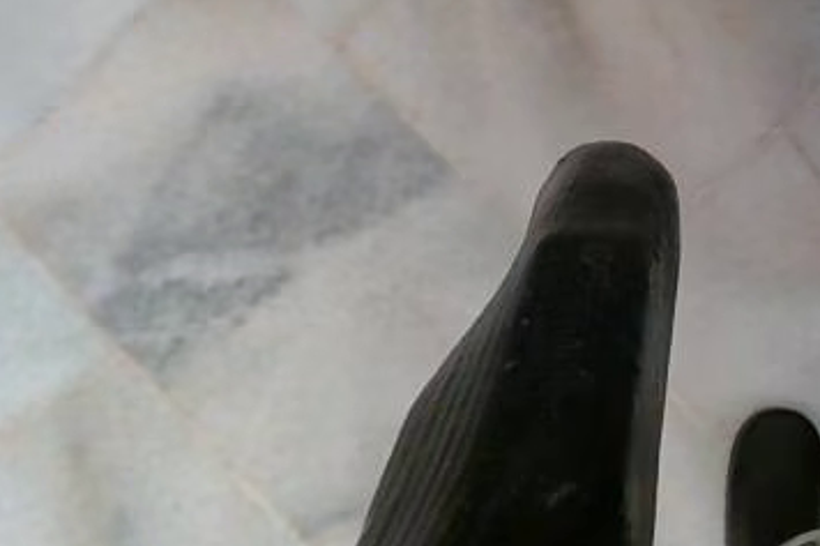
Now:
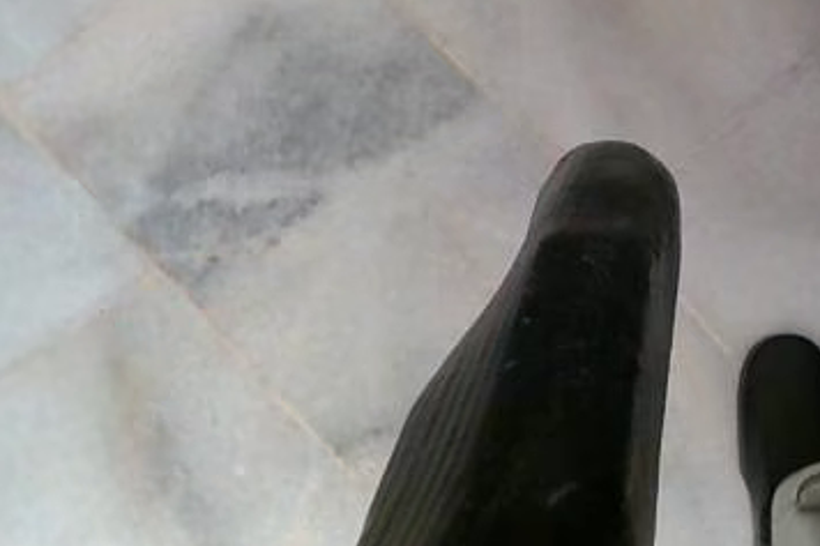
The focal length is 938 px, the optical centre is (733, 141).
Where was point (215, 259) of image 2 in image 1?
[180, 340]
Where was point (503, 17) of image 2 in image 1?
[473, 92]
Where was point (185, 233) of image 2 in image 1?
[150, 314]
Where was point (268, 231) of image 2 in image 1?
[234, 311]
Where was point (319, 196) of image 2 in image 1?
[286, 275]
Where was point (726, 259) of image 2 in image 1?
[698, 332]
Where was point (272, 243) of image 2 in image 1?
[239, 322]
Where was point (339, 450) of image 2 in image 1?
[304, 535]
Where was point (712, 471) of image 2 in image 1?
out of view
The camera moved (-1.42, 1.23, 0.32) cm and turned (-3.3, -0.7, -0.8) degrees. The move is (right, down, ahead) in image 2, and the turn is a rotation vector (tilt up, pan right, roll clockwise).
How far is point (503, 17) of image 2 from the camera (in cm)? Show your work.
Same point in image 1: (473, 92)
Lens distortion: small
With the camera's turn undone = (473, 92) rotated by (3.3, 0.7, 0.8) degrees = (485, 34)
Disparity in x = 485 − 503 = -18 px
Pixels from centre = 485 − 733 = -248 px
Depth = (focal length × move right − pixels from centre × move ahead) ÷ disparity = (938 × (-1.42) − (-248) × 0.32) ÷ (-18) = (-1331.96 − (-79.36)) ÷ (-18) = -1252.6 ÷ (-18) = 69.6 cm
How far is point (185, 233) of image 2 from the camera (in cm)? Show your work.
Same point in image 1: (150, 314)
Lens distortion: small
With the camera's turn undone = (150, 314) rotated by (3.3, 0.7, 0.8) degrees = (169, 250)
Disparity in y = 250 − 233 = 17 px
Pixels from centre = 250 − 141 = 109 px
Depth = (focal length × move down − pixels from centre × move ahead) ÷ disparity = (938 × 1.23 − 109 × 0.32) ÷ 17 = (1153.74 − 34.88) ÷ 17 = 1118.86 ÷ 17 = 65.8 cm
